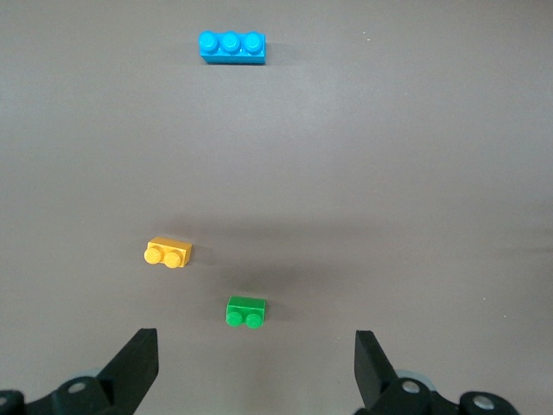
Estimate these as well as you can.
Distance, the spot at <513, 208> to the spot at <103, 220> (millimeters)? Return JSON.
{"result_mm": 697}
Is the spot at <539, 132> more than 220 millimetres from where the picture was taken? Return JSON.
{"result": true}
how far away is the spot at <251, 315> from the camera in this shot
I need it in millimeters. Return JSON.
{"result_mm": 541}
